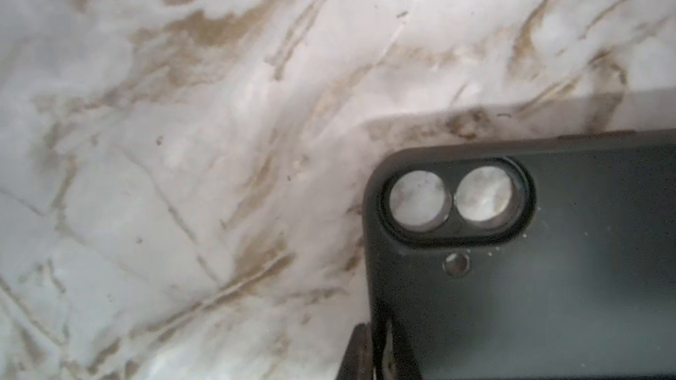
### vertical distance from gripper axis to the black phone case at pixel column 666, row 291 (gripper frame), in centimeters?
up by 1.5

### Left or right of the claw is the black phone case at pixel column 666, row 291?
right

